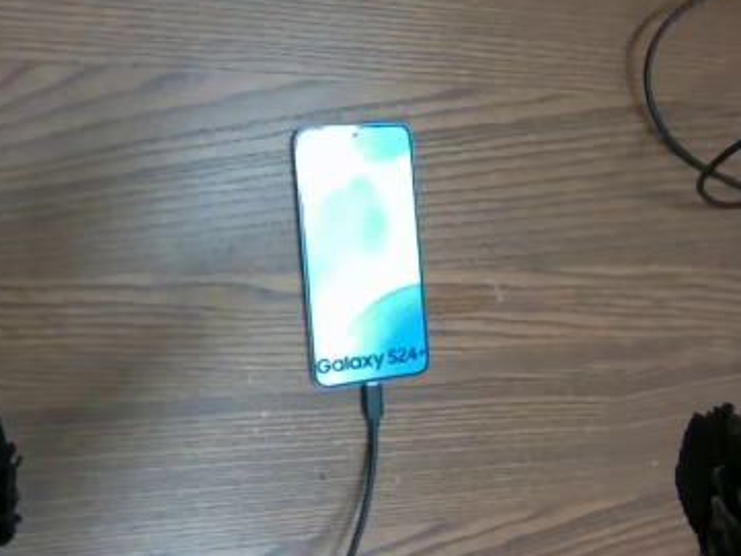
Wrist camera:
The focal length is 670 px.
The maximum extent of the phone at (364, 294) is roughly 15.7 cm.
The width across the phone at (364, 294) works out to 7.5 cm.
